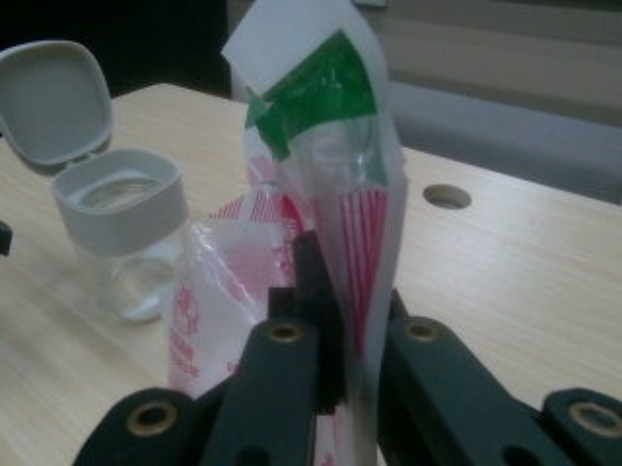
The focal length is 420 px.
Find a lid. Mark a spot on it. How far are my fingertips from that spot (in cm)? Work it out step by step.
Where the fingertips would meet: pixel (320, 257), depth: about 11.2 cm
Lid: pixel (43, 78), depth: about 27.0 cm
Ahead = object depth - fingertip depth = 27.0 - 11.2 = 15.8 cm
Right of the fingertips: about -16.5 cm
Down from the fingertips: about -10.6 cm
Straight-line distance = sqrt(ahead^2 + right^2 + down^2) = sqrt(15.8^2 + (-16.5)^2 + (-10.6)^2) = 25.2 cm
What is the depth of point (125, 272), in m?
0.285
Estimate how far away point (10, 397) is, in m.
0.268
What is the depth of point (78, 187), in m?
0.289
